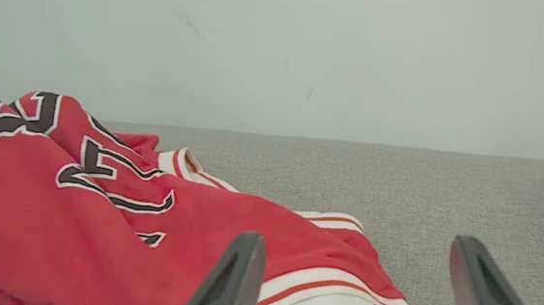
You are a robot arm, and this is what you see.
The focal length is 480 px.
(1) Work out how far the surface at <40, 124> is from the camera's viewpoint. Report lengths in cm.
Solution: approx. 31.1 centimetres
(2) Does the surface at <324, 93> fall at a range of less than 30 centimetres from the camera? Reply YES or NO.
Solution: NO
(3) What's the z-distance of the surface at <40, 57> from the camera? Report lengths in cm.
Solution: approx. 73.4 centimetres
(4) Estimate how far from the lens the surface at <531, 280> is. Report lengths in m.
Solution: approx. 0.252 metres
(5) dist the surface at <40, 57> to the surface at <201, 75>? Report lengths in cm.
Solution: approx. 23.5 centimetres
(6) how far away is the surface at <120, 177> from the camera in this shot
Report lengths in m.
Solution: approx. 0.300 metres
